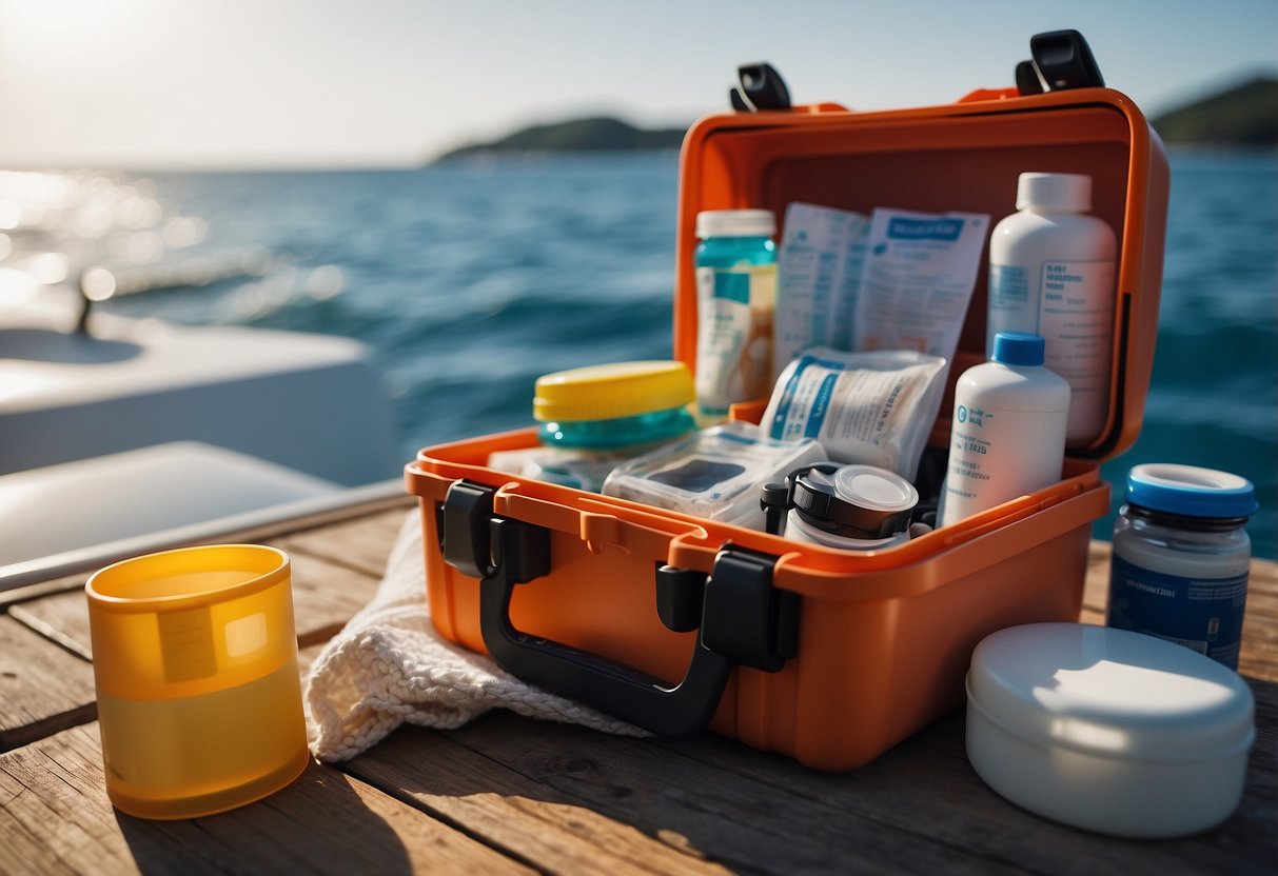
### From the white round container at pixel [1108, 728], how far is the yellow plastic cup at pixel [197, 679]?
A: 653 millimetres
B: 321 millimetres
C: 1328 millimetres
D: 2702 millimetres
B

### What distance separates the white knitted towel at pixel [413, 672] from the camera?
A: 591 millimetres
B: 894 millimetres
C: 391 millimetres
A

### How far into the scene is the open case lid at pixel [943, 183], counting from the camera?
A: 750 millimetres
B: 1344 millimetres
A

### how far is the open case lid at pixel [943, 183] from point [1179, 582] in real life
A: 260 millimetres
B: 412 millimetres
A

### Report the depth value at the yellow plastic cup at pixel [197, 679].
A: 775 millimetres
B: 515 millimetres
B

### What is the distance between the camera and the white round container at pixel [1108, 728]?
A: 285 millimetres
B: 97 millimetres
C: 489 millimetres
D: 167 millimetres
C

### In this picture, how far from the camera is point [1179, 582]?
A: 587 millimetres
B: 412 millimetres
A

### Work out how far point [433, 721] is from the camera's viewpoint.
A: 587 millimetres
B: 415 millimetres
A

